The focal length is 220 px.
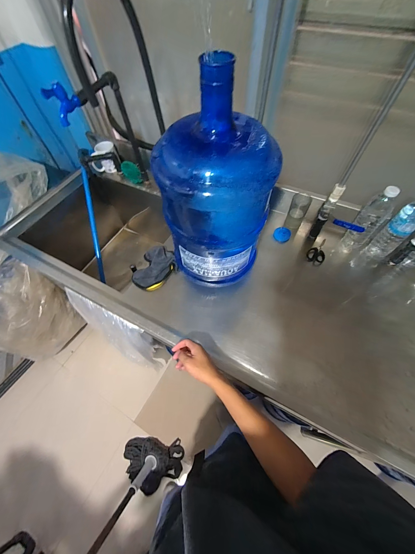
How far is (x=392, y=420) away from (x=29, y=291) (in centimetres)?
132.5

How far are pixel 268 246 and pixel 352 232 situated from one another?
26.9cm

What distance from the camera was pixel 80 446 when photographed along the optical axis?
1.20 metres

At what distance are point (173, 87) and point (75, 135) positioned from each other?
550mm

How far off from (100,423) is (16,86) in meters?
1.59

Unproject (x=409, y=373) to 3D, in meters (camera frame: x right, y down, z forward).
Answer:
(0.476, 0.227, 0.513)

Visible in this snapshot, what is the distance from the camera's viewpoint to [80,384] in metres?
1.36

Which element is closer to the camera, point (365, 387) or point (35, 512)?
point (365, 387)

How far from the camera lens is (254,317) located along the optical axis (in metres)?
0.65

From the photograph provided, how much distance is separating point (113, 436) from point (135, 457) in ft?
0.57

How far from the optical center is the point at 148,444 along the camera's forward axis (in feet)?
3.62

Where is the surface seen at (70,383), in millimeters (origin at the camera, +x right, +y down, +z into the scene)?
(-849, 659, 1342)

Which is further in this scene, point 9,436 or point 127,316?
point 9,436

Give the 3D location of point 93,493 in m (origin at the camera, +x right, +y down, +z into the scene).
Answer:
(-0.536, 1.022, 1.027)

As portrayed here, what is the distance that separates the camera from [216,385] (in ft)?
1.48

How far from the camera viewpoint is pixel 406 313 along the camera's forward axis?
0.71m

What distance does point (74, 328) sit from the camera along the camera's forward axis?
1265mm

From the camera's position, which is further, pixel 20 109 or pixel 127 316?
pixel 20 109

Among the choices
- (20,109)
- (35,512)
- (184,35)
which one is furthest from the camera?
(35,512)

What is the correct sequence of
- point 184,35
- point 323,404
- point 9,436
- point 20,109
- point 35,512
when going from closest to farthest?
1. point 323,404
2. point 184,35
3. point 20,109
4. point 35,512
5. point 9,436

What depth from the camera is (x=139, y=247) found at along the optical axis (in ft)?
3.98

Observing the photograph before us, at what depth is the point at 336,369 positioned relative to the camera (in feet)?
1.75

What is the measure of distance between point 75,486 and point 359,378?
1.40 metres
